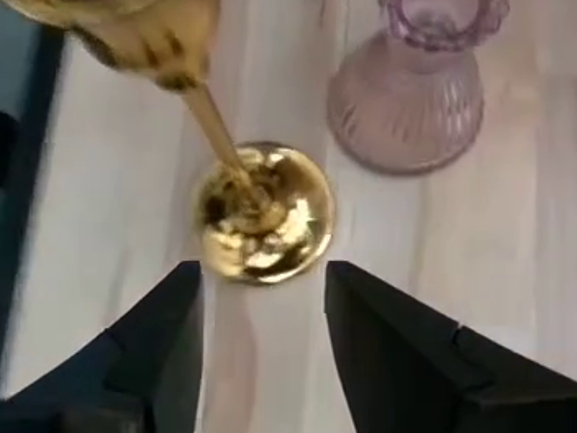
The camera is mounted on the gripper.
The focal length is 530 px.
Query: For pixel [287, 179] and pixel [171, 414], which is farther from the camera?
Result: pixel [287, 179]
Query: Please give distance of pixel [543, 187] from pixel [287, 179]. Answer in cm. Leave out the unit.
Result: 10.7
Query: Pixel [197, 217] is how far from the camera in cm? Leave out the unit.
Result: 23.7
